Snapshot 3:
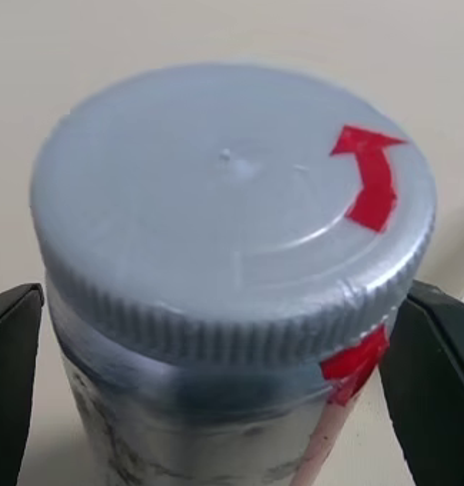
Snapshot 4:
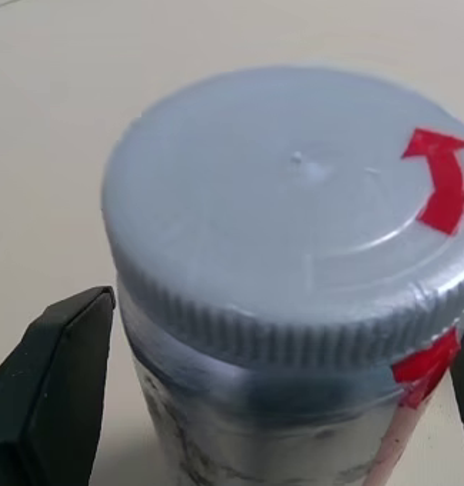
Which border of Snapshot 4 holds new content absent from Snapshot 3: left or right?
left
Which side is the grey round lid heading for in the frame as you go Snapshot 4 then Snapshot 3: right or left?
left
